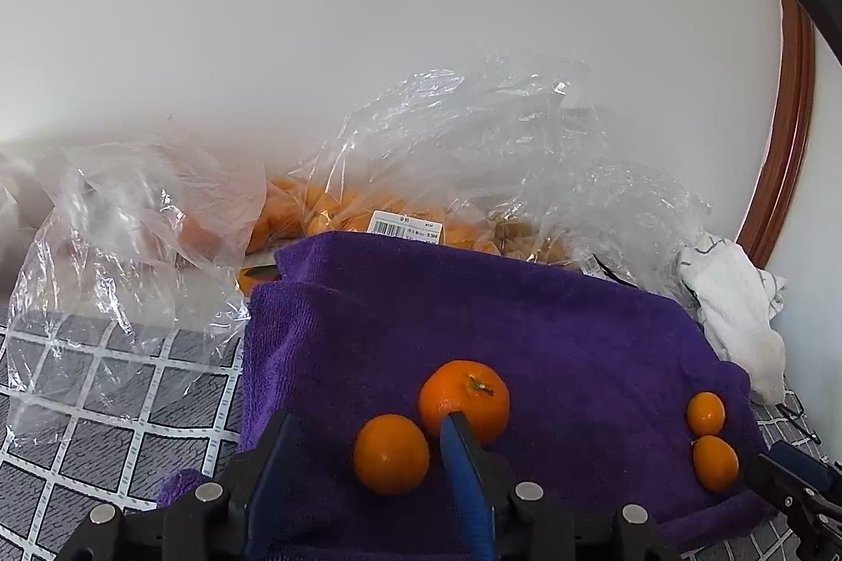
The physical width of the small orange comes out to 31 millimeters.
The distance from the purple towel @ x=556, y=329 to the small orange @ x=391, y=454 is 185 millimeters.
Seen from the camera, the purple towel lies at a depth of 256 millimeters.
